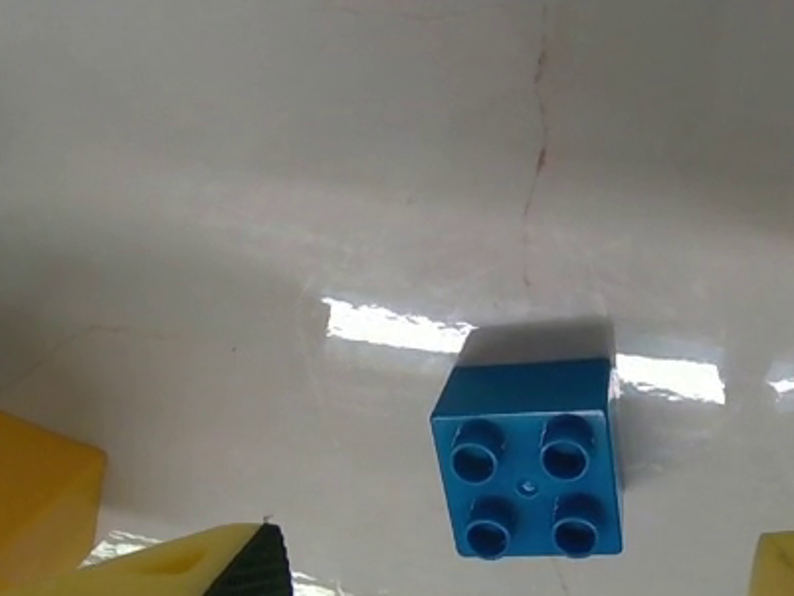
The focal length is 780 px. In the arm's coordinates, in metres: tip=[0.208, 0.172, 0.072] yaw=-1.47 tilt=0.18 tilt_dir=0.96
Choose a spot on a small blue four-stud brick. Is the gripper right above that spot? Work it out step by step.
Small blue four-stud brick: pixel (531, 474)
Where the gripper would land: (551, 391)
Gap right in the image: about -0.003 m
Gap up in the image: about -0.015 m
Image right, in the arm's axes = (cos(yaw), sin(yaw)) = (cos(-1.47), sin(-1.47)) = (0.101, -0.995)
Image up, in the arm's axes = (-sin(yaw), cos(yaw)) = (0.995, 0.101)
Move = gap right * image right + gap up * image up = -0.003 * (0.101, -0.995) + (-0.015) * (0.995, 0.101) = (-0.015, 0.001) m
Target = tip + move = (0.208, 0.172) + (-0.015, 0.001) = (0.193, 0.173) m
Length of the move = sqrt((-0.015)^2 + 0.001^2) = 0.015 m
Lined up (within 0.02 m)? 0.015 < 0.02, so yes
